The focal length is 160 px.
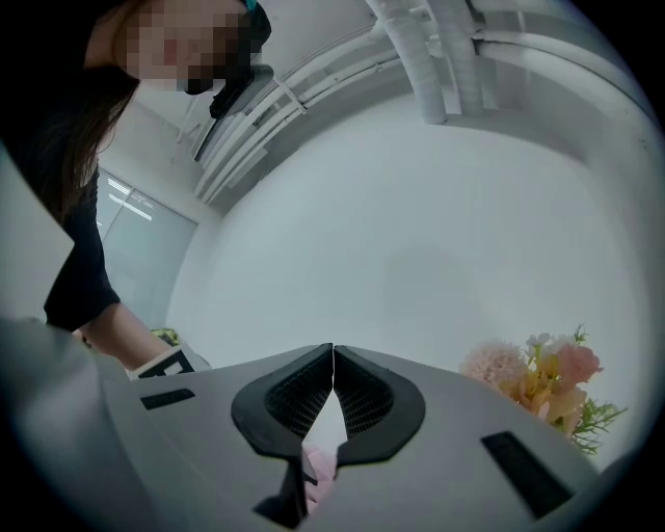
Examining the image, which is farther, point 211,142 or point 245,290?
point 211,142

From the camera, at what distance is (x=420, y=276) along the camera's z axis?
354mm

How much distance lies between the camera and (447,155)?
42.4 cm

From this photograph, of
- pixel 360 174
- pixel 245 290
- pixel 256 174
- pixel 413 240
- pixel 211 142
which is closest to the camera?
pixel 413 240

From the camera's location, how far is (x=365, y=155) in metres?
0.67

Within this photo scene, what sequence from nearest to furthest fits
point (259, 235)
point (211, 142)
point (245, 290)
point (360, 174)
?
point (360, 174), point (245, 290), point (259, 235), point (211, 142)

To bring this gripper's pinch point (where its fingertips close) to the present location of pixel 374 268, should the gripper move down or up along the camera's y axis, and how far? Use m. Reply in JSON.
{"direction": "up", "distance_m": 0.054}

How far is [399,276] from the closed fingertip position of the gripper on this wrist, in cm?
32.5

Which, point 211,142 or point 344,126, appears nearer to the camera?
point 344,126

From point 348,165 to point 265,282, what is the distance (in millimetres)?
704

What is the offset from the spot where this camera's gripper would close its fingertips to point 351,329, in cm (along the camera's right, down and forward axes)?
(4.8, 10.7, 28.9)

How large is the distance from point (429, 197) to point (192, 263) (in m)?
2.35

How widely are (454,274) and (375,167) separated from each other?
0.54 metres

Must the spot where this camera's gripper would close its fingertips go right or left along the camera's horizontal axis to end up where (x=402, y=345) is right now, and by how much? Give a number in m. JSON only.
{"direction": "right", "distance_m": 0.156}

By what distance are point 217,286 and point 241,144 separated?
1482mm

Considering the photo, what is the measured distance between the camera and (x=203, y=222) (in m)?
1.75

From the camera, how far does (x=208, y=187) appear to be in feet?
5.43

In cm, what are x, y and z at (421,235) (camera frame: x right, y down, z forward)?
(23.0, -9.0, 38.8)

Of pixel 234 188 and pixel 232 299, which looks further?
pixel 234 188

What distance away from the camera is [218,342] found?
0.78 m

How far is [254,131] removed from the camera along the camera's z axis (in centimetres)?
117.9

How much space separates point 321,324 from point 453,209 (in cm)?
50.3

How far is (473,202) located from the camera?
332 mm

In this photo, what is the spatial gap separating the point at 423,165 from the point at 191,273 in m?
2.35

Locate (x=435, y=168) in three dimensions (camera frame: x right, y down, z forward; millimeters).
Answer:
(343, -344, 433)

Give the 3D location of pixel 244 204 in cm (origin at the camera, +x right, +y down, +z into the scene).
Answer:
(-101.6, -72.2, 153.7)

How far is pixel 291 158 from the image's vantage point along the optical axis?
1288mm
